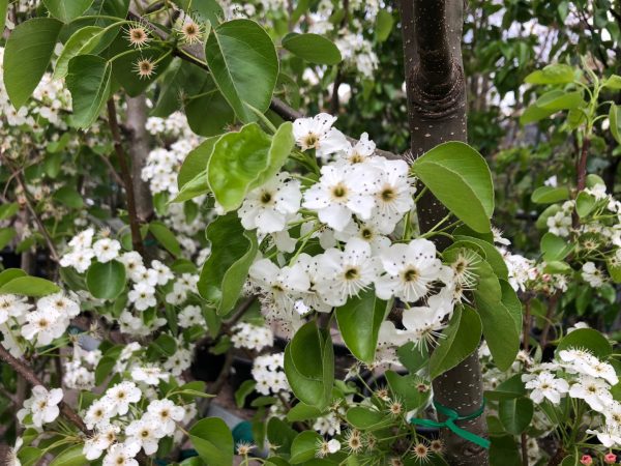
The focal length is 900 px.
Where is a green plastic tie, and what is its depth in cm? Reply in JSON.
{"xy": [452, 425], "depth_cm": 48.2}
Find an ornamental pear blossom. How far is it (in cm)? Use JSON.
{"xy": [410, 270], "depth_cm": 37.6}
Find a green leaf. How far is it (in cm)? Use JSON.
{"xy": [243, 65], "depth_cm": 43.2}
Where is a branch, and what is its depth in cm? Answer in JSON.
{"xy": [200, 61], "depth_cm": 46.9}
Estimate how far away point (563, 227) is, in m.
0.650
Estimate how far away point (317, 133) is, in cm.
39.1
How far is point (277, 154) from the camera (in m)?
0.353
